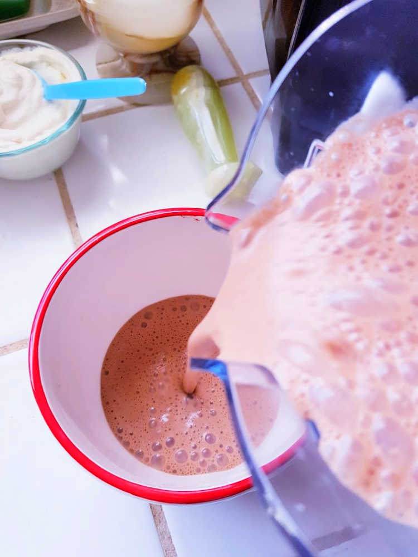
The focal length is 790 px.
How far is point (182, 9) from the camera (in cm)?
48.7
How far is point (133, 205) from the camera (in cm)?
51.7
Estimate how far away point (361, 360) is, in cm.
33.8
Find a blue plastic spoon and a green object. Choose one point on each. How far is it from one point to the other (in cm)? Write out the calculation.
Blue plastic spoon: at (95, 88), depth ≈ 49.9 cm
Green object: at (209, 129), depth ≈ 51.2 cm
Difference in the image plane ≈ 7.6 cm
Depth difference = 51.2 - 49.9 = 1.3 cm
Total distance = sqrt(difference in the image plane^2 + depth difference^2) = sqrt(7.6^2 + 1.3^2) = 7.7 cm
